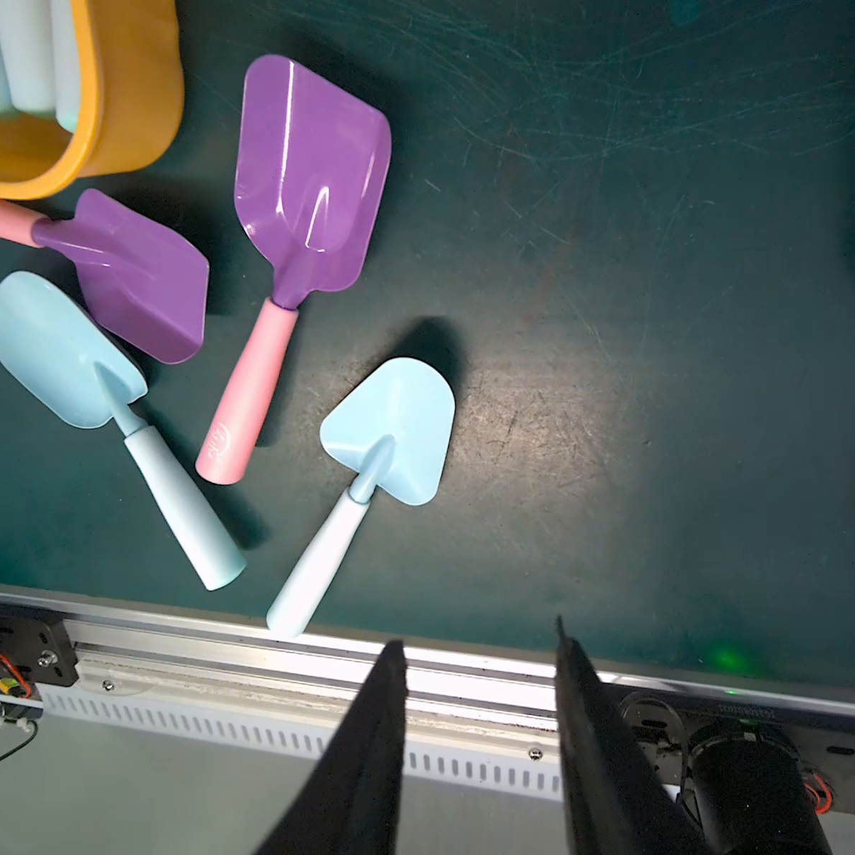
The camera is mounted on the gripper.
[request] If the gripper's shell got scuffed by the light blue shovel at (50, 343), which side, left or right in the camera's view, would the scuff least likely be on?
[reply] right
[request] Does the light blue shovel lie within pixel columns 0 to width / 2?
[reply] yes
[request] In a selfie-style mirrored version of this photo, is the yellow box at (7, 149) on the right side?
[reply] yes
